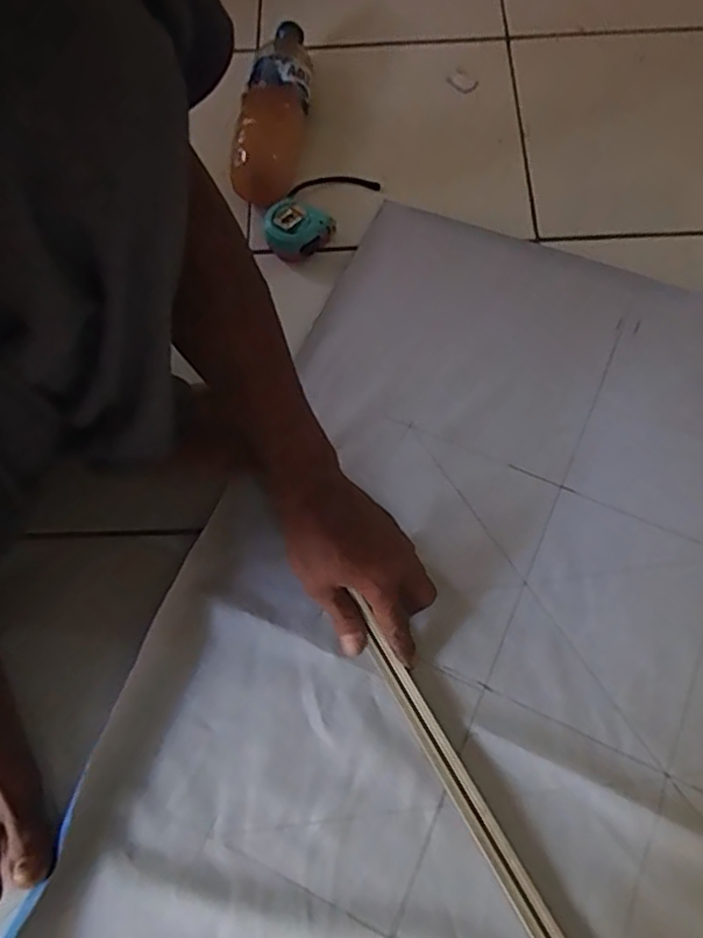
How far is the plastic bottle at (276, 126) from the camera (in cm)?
72.8
